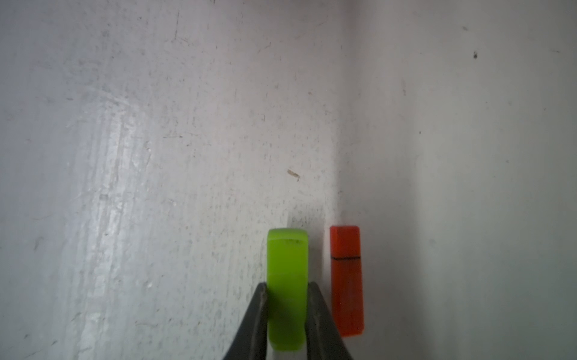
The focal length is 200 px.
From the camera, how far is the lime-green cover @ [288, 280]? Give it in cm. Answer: 9 centimetres
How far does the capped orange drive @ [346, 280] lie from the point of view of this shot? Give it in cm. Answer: 11 centimetres
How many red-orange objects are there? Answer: Just one.
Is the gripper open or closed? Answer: Partly open.
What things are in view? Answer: A lime-green block-like object, a red-orange stick with a dark line across it, and dark gripper fingers over a scuffed whitish surface.
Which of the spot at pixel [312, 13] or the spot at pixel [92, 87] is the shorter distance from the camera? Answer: the spot at pixel [92, 87]
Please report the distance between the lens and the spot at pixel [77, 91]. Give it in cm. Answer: 10 centimetres
